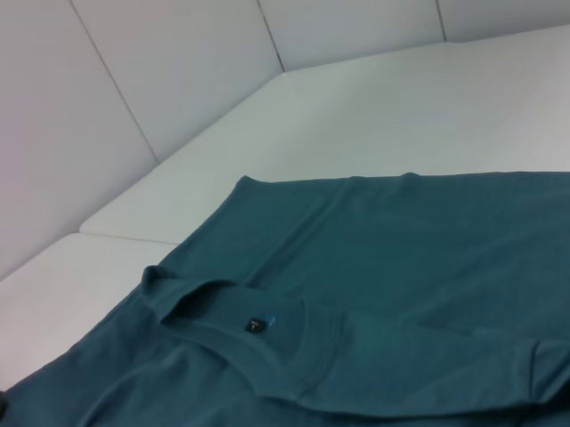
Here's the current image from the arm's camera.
The range from the camera to the blue shirt at [400, 294] is 442 millimeters.
Point [522, 128] is at a depth of 605 millimeters.
Measured from the camera, the farther of point [320, 143] and point [310, 97] is point [310, 97].
Going straight from the blue shirt at [400, 294] to point [69, 52] covers 684 millimeters.
The estimated depth of point [314, 59] from the camera is 1147 millimeters.
The depth of point [69, 52] is 858 millimeters.
Measured from the camera, the farther of point [16, 85] and point [482, 271] is point [16, 85].
Point [310, 97] and point [320, 143] sit about 240 millimeters from each other.
